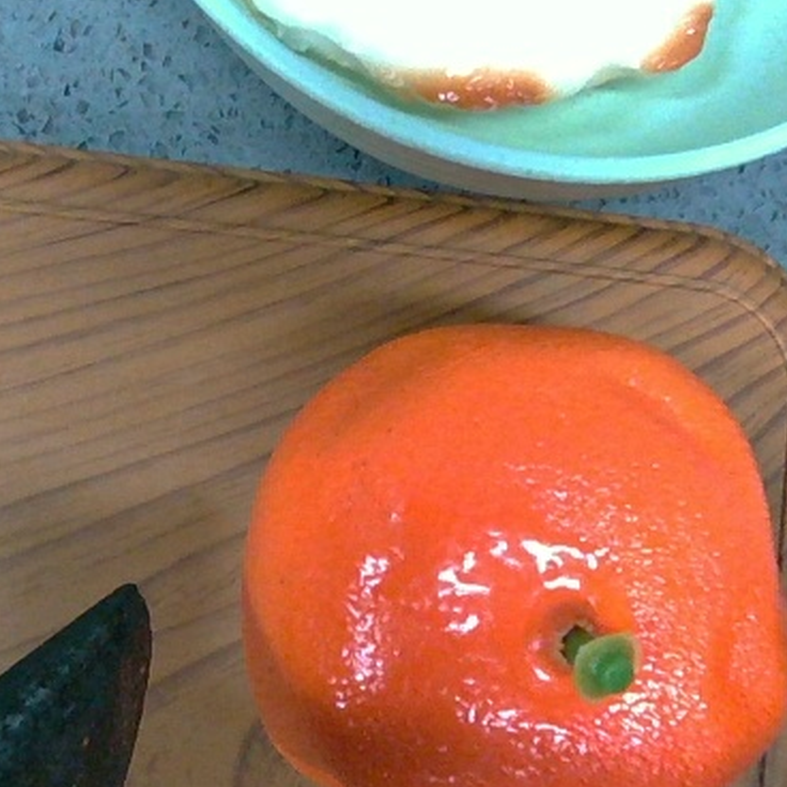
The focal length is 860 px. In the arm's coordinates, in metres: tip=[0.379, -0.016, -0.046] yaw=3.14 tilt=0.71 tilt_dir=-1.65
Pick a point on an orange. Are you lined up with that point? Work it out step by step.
Orange: at (499, 497)
Where the gripper would land, going straight down: (506, 620)
Error right in the picture ≈ -0.003 m
Error up in the picture ≈ 0.013 m
Picture right, in the arm's axes = (cos(yaw), sin(yaw)) = (cos(3.14), sin(3.14)) = (-1.000, 0.002)
Picture up, in the arm's axes = (-sin(yaw), cos(yaw)) = (-0.002, -1.000)
Move = error right × picture right + error up × picture up = -0.003 × (-1.000, 0.002) + 0.013 × (-0.002, -1.000) = (0.003, -0.013) m
New position = tip + move = (0.379, -0.016) + (0.003, -0.013) = (0.382, -0.029) m
Distance to move = √(0.003² + (-0.013)²) = 0.013 m
Lined up (within 0.02 m)? 0.013 < 0.02, so yes
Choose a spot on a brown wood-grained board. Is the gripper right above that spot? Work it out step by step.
Brown wood-grained board: at (28, 362)
Where the gripper would land, going straight down: (506, 620)
Error right in the picture ≈ -0.074 m
Error up in the picture ≈ 0.041 m
Picture right, in the arm's axes = (cos(yaw), sin(yaw)) = (cos(3.14), sin(3.14)) = (-1.000, 0.002)
Picture up, in the arm's axes = (-sin(yaw), cos(yaw)) = (-0.002, -1.000)
Move = error right × picture right + error up × picture up = -0.074 × (-1.000, 0.002) + 0.041 × (-0.002, -1.000) = (0.074, -0.041) m
New position = tip + move = (0.379, -0.016) + (0.074, -0.041) = (0.453, -0.057) m
Distance to move = √(0.074² + (-0.041)²) = 0.085 m
Lined up (within 0.02 m)? 0.085 ≥ 0.02, so no
